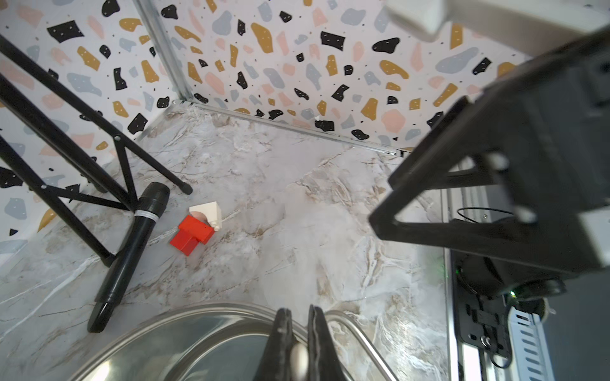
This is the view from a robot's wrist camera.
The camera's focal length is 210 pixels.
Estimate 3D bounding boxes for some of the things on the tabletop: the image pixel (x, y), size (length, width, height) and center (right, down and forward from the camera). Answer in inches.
red toy block: [183, 241], [1.2, 1.1, 1.1], [-8.1, 3.4, 14.3] in
white toy block: [211, 211], [2.3, 1.4, 1.3], [-6.9, 1.7, 15.5] in
black microphone: [152, 202], [8.8, 1.4, 1.6], [-11.1, 3.7, 13.8] in

